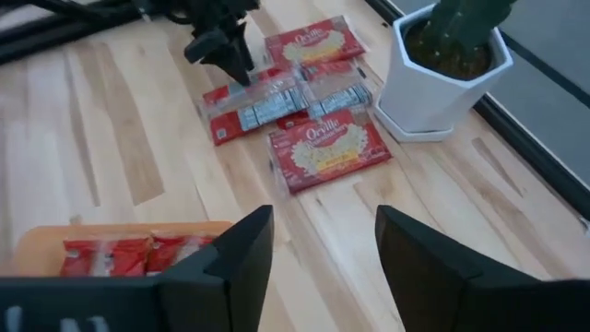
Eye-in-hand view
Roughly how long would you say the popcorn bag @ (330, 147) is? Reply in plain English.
I'd guess 15.6 cm.
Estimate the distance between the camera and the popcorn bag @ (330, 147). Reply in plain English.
It's roughly 43.9 cm from the lens.
